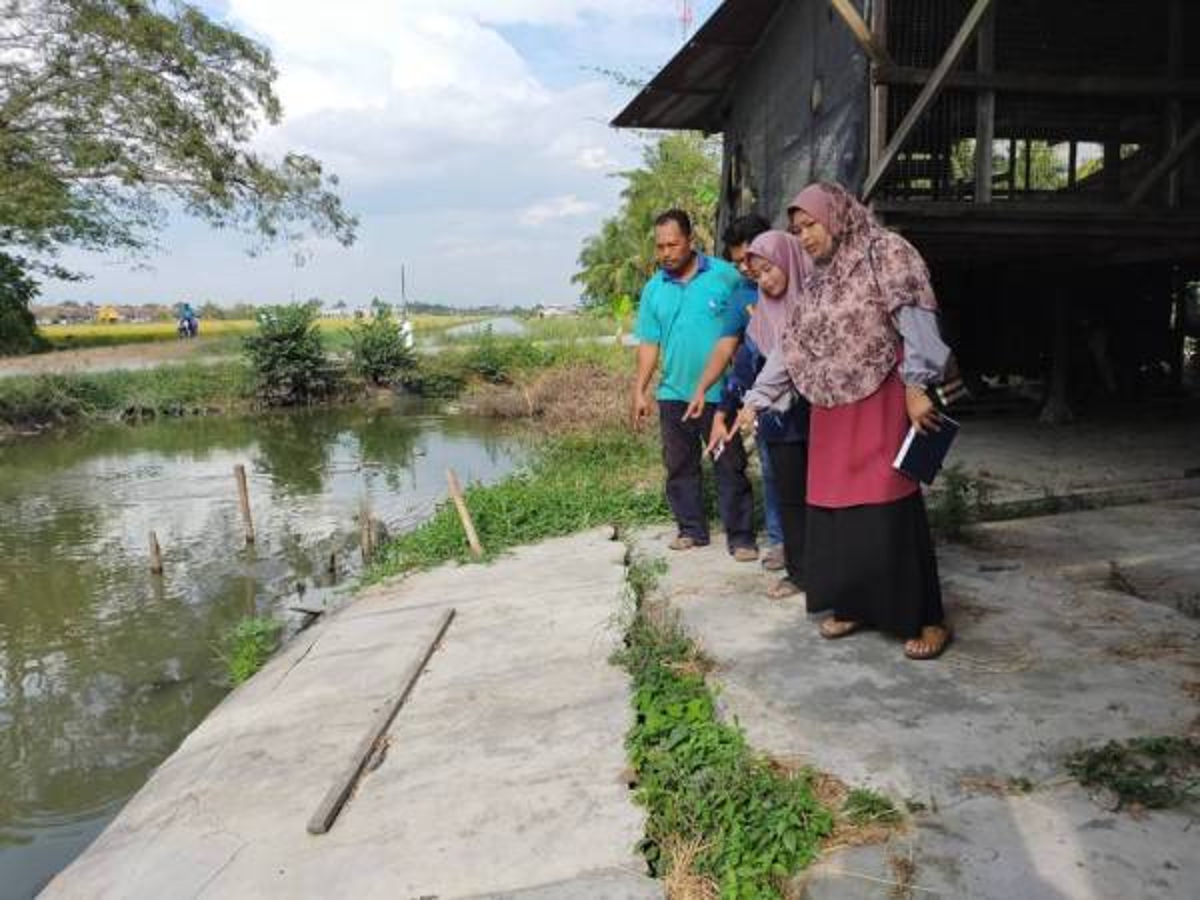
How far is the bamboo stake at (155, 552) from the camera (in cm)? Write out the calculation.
Edge pixels: (153, 531), (158, 574)
Physical size ~ 40.6 cm
Size in pixels = sqrt((158 - 153)**2 + (574 - 531)**2) = 43 px
Focal length ~ 930 px
Distance from the camera = focal length * physical size / size in pixels = 930 * 40.6 / 43 = 878.1 cm
